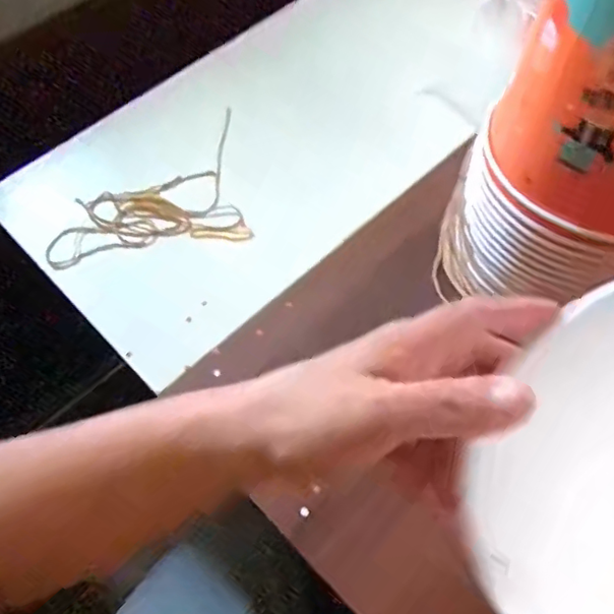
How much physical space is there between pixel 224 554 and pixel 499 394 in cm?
33.5

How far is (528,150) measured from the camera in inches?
15.17

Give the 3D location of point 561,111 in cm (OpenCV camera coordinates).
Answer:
(14.5, -11.1, 34.3)

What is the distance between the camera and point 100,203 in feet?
1.807

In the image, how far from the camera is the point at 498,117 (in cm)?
40.9

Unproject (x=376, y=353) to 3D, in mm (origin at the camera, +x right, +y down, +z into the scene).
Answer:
(29, 19, 249)

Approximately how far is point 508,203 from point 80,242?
351 mm

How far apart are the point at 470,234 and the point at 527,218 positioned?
64 millimetres

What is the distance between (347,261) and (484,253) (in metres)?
0.112

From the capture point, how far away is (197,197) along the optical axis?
1.970 ft

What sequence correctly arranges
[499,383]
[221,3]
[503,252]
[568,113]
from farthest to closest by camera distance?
[221,3] > [503,252] > [568,113] > [499,383]

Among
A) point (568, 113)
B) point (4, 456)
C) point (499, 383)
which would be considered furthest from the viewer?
point (568, 113)

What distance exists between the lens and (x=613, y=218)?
0.370 metres

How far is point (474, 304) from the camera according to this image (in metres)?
0.267

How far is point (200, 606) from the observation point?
0.489 meters

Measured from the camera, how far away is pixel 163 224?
1.768 feet

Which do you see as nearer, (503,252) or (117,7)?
(503,252)

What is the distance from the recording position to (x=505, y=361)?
0.918 ft

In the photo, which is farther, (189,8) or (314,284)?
(189,8)

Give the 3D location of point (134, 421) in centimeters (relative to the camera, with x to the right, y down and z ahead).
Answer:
(-8.0, 5.3, 28.0)

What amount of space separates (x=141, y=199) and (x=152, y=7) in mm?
249

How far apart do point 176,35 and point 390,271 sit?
1.352 feet

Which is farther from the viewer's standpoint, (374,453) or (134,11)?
(134,11)
